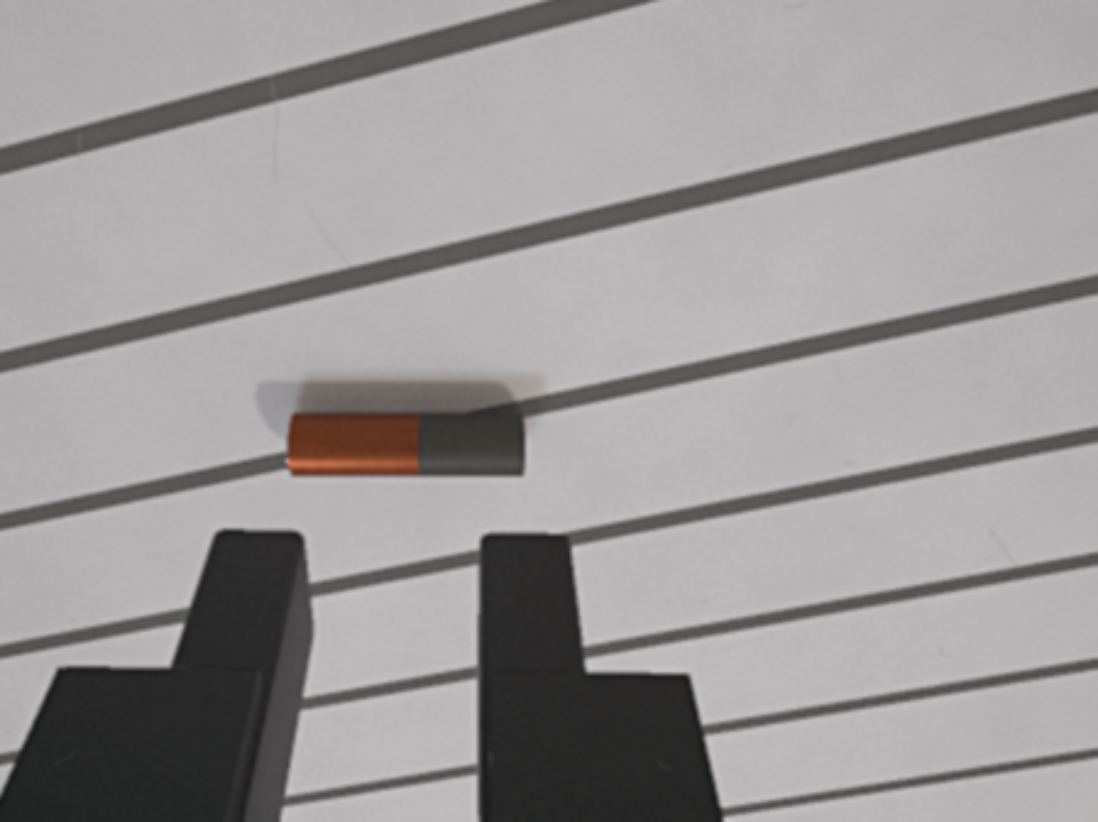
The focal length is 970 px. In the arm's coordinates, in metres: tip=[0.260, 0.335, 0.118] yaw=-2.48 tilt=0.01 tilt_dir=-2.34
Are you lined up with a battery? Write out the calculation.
Battery: at (407, 444)
Where the gripper would land: (422, 223)
Gap right in the picture ≈ -0.004 m
Gap up in the picture ≈ -0.058 m
Picture right, in the arm's axes = (cos(yaw), sin(yaw)) = (cos(-2.48), sin(-2.48)) = (-0.789, -0.614)
Picture up, in the arm's axes = (-sin(yaw), cos(yaw)) = (0.614, -0.789)
Move = gap right × picture right + gap up × picture up = -0.004 × (-0.789, -0.614) + (-0.058) × (0.614, -0.789) = (-0.032, 0.048) m
New position = tip + move = (0.260, 0.335) + (-0.032, 0.048) = (0.228, 0.383) m
Length of the move = √((-0.032)² + 0.048²) = 0.058 m
Lined up (within 0.02 m)? 0.058 ≥ 0.02, so no
